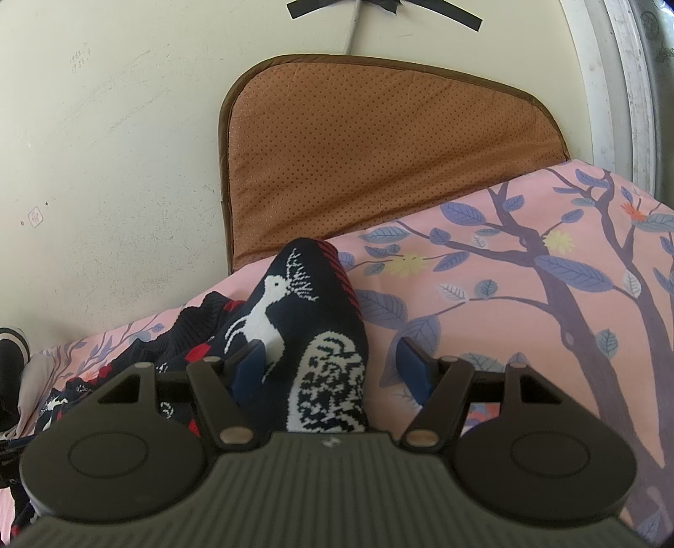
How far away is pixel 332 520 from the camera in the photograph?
0.037m

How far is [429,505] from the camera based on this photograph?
0.039m

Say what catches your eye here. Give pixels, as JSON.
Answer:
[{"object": "brown perforated cushion", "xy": [379, 160]}]

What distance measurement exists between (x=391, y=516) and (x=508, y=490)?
2.2cm

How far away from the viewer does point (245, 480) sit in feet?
0.146

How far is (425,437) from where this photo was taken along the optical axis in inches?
2.29

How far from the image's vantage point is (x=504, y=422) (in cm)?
5.8

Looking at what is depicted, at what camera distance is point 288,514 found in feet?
0.125

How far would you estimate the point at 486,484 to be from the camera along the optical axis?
0.139 feet

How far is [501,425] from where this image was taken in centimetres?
5.7

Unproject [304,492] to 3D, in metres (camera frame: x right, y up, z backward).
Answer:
(-0.006, -0.035, -0.043)

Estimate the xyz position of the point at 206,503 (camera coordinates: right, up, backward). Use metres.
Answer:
(-0.022, -0.036, -0.038)
